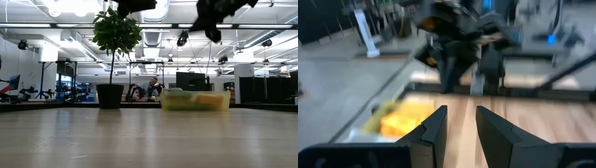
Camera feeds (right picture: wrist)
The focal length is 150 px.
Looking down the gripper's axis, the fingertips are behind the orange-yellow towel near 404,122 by 312 millimeters.
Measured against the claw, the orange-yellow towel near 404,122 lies left.
